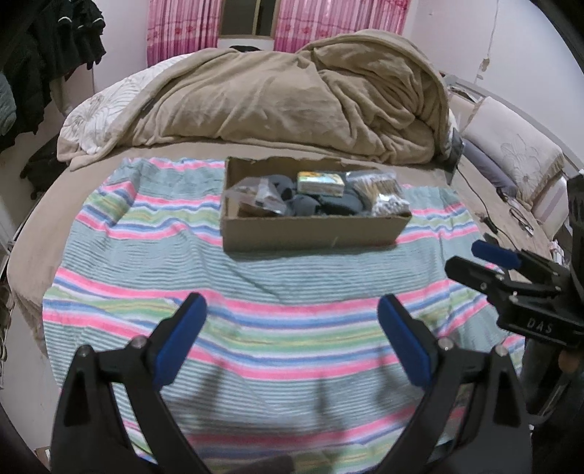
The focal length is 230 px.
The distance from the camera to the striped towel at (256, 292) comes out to 248 mm.
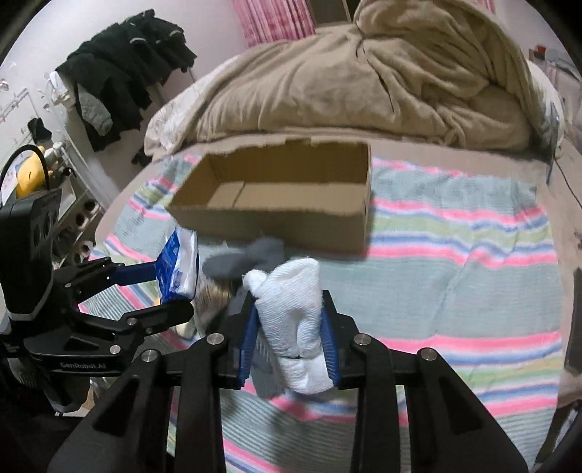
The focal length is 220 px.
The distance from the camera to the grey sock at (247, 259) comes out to 210 mm.
